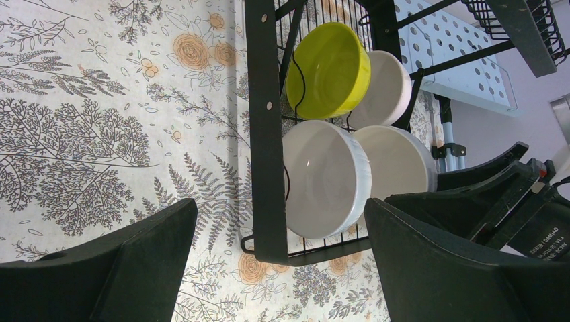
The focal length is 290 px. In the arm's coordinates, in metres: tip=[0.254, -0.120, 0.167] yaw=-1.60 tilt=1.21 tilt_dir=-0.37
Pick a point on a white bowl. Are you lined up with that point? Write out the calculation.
White bowl: pixel (325, 161)
Going straight down, the gripper lands at: (169, 211)
Error right in the image ≈ 0.125 m
Error up in the image ≈ 0.053 m
Image right, in the arm's axes = (cos(yaw), sin(yaw)) = (cos(-1.60), sin(-1.60)) = (-0.029, -1.000)
Image up, in the arm's axes = (-sin(yaw), cos(yaw)) = (1.000, -0.029)
Move = error right * image right + error up * image up = 0.125 * (-0.029, -1.000) + 0.053 * (1.000, -0.029) = (0.049, -0.127) m
New position = tip + move = (0.254, -0.120) + (0.049, -0.127) = (0.303, -0.247) m
Distance to move = sqrt(0.049^2 + (-0.127)^2) = 0.136 m
Lined up (within 0.02 m)? 0.136 >= 0.02, so no
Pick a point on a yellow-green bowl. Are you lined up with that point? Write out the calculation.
Yellow-green bowl: pixel (331, 57)
Going straight down, the gripper lands at: (169, 211)
Error right in the image ≈ 0.154 m
Error up in the image ≈ 0.190 m
Image right, in the arm's axes = (cos(yaw), sin(yaw)) = (cos(-1.60), sin(-1.60)) = (-0.029, -1.000)
Image up, in the arm's axes = (-sin(yaw), cos(yaw)) = (1.000, -0.029)
Move = error right * image right + error up * image up = 0.154 * (-0.029, -1.000) + 0.190 * (1.000, -0.029) = (0.186, -0.160) m
New position = tip + move = (0.254, -0.120) + (0.186, -0.160) = (0.440, -0.280) m
Distance to move = sqrt(0.186^2 + (-0.160)^2) = 0.245 m
Lined up (within 0.02 m)? 0.245 >= 0.02, so no
